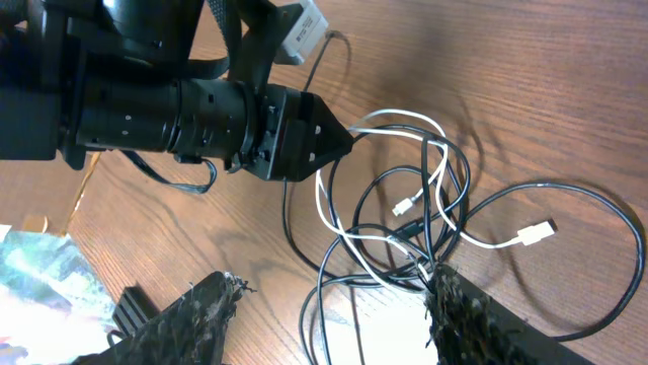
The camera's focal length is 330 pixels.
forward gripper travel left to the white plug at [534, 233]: 17.6 centimetres.
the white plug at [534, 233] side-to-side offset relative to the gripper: Right: 19.0 centimetres.
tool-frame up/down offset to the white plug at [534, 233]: Down: 9.3 centimetres.
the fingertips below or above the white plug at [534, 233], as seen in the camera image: Below.
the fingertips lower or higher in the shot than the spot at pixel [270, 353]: Higher.
